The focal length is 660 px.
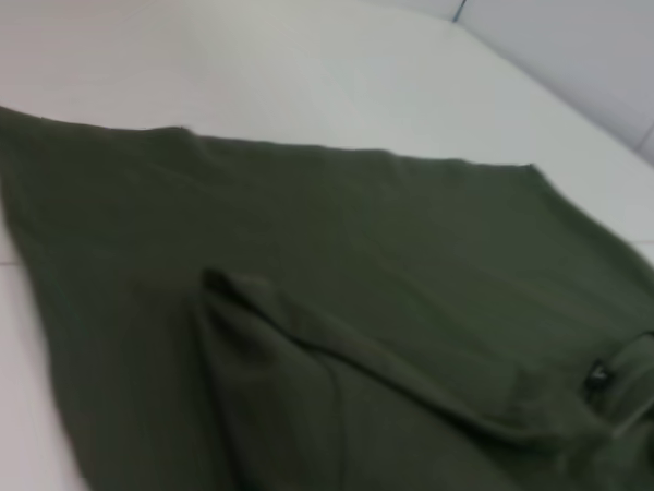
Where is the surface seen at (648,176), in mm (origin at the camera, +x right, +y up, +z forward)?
(404, 87, 854)

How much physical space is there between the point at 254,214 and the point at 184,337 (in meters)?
0.134

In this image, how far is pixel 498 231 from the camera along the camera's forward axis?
0.552 m

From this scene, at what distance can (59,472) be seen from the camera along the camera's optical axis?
24.3cm

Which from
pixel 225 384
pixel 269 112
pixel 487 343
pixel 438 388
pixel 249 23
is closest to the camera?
pixel 225 384

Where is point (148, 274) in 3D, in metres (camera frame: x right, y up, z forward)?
(-0.093, -0.015, 0.346)

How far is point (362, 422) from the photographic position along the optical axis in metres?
0.315

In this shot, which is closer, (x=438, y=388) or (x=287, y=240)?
(x=438, y=388)

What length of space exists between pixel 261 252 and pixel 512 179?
1.141 ft

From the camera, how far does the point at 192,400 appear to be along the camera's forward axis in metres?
0.289

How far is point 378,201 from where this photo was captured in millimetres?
516

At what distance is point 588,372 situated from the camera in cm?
43.0

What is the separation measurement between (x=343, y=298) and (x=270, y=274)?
46mm

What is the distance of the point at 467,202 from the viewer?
0.577 metres

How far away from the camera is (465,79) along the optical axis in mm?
903

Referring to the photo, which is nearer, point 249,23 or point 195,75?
point 195,75

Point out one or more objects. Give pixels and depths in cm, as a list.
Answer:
- shirt (331, 316): 37.5 cm

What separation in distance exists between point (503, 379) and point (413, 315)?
63 mm
